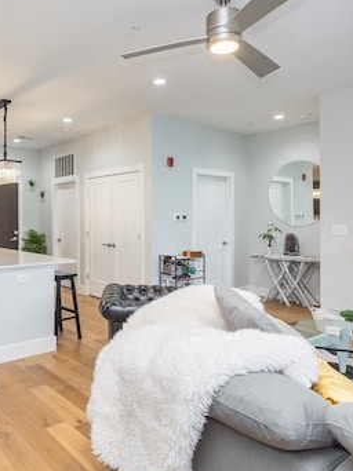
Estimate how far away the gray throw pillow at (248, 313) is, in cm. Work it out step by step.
Edges: (216, 285), (282, 333)
Real size ~ 37.1 cm
Size in the image = sqrt((282 - 216)**2 + (333 - 285)**2) = 82 px
Focal length ~ 410 px
Distance from the camera = focal length * real size / size in the image = 410 * 37.1 / 82 = 185.5 cm
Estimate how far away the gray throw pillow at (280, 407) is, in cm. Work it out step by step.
Edges: (218, 389), (337, 443)
Real size ~ 38.4 cm
Size in the image = sqrt((337 - 218)**2 + (443 - 389)**2) = 131 px
Distance from the camera = focal length * real size / size in the image = 410 * 38.4 / 131 = 120.2 cm
